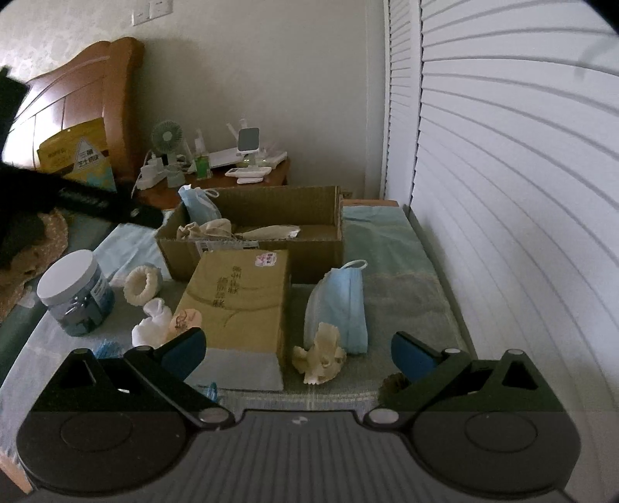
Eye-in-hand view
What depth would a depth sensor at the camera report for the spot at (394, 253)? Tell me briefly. Roughly 36.6 centimeters from the viewpoint.
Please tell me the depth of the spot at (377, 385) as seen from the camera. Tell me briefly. Depth: 22.5 centimeters.
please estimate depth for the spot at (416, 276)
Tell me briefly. The spot at (416, 276) sits about 32.4 centimeters away.
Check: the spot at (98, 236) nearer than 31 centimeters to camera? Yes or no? no
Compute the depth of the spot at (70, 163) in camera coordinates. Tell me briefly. Around 63.9 centimeters.
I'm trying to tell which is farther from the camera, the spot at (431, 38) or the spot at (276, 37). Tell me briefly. The spot at (276, 37), it's more distant.
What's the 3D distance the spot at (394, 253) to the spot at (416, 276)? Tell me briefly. Approximately 5.4 centimeters.
